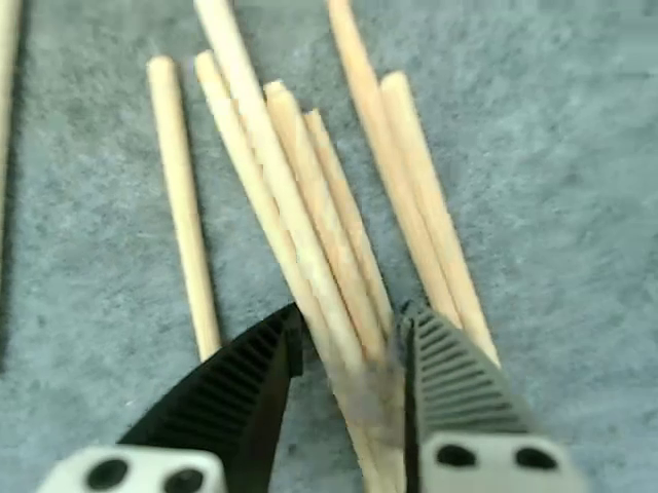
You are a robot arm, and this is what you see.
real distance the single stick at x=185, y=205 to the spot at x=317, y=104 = 3.3 centimeters
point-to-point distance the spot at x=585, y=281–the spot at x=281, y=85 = 7.9 centimeters
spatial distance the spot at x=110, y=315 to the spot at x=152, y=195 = 3.3 centimeters
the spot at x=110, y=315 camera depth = 10.9 centimeters
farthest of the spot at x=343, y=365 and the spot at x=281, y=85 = The spot at x=343, y=365
